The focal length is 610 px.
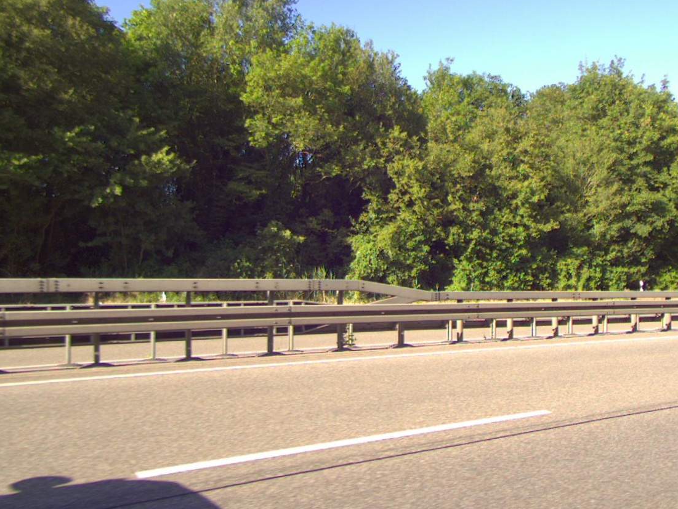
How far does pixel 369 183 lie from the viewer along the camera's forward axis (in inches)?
1453

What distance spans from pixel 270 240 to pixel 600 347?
19589 mm

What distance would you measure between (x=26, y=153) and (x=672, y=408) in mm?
24125

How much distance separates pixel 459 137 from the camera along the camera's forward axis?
36.9m

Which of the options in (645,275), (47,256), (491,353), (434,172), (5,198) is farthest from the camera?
(645,275)

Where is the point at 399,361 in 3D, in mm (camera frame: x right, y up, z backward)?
(885, -1492, -8769)

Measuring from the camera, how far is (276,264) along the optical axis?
91.6 feet

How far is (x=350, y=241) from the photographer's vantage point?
31421 mm

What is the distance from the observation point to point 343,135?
3619cm

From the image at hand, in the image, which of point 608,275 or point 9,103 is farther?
point 608,275

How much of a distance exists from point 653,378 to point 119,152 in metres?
26.8

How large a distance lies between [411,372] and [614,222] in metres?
34.0

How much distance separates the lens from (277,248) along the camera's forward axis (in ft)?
93.2

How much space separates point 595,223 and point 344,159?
1732cm

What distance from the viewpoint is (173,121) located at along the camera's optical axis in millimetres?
28523

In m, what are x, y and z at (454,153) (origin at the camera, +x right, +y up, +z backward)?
(6.52, 5.48, -34.10)

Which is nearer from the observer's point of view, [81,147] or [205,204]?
[81,147]

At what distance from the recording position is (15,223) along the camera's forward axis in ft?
79.9

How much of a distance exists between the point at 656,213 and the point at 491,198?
421 inches

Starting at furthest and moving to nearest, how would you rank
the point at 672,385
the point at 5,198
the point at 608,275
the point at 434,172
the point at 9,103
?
the point at 608,275 → the point at 434,172 → the point at 9,103 → the point at 5,198 → the point at 672,385

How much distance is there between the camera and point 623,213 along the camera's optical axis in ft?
126

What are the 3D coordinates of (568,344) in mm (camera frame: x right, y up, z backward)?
(4092, -1552, -10739)

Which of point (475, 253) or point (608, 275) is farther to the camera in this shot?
point (608, 275)
